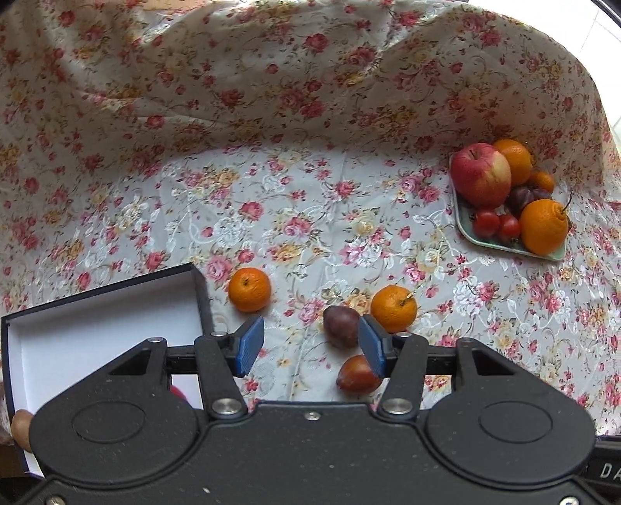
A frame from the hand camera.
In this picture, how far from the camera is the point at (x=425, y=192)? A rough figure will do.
34 centimeters

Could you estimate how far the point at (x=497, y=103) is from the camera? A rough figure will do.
28 centimeters

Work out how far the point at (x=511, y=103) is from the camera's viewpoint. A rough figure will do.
28 centimeters

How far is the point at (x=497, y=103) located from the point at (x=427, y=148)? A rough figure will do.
12 centimeters

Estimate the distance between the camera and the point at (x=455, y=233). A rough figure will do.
31 centimeters

